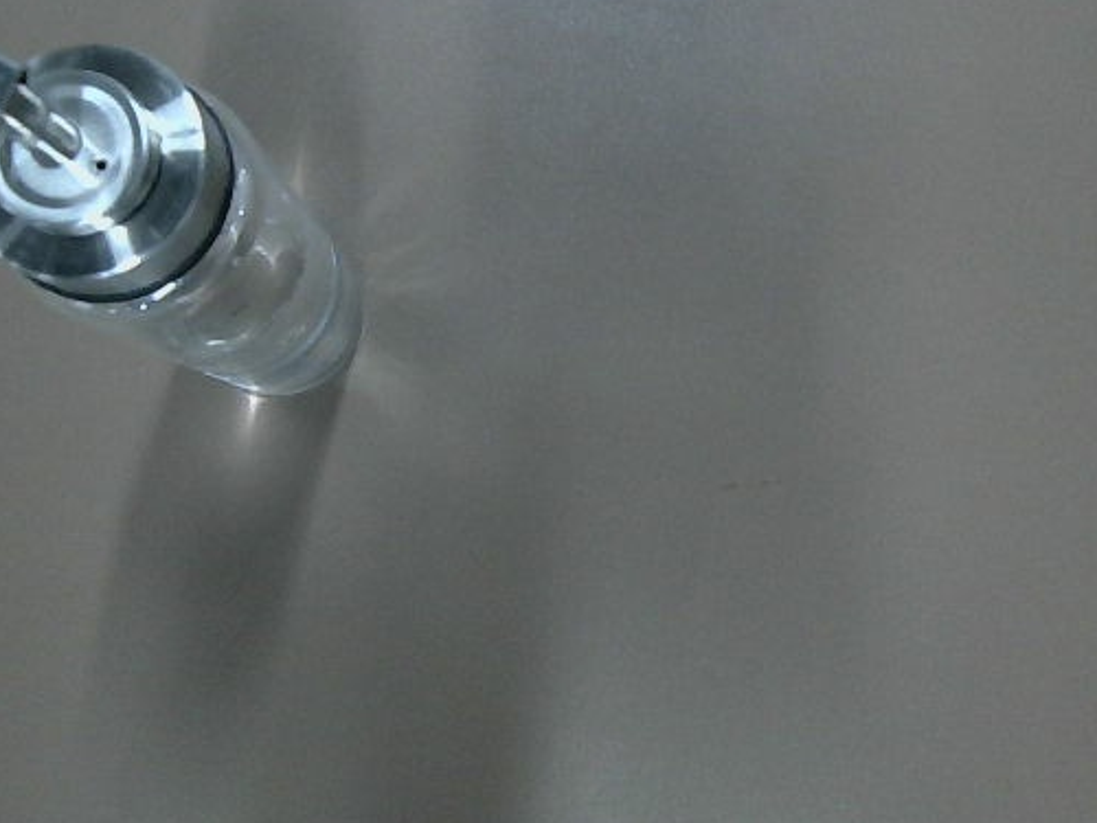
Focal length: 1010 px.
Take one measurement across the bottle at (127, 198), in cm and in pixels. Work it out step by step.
Real span ≈ 5.7 cm
Edge pixels: (57, 307), (198, 90)
Span in pixels = √((198 − 57)² + (307 − 90)²) = 259 px
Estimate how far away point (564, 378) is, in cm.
36.3
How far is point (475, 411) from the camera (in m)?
0.36
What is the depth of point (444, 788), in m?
0.34
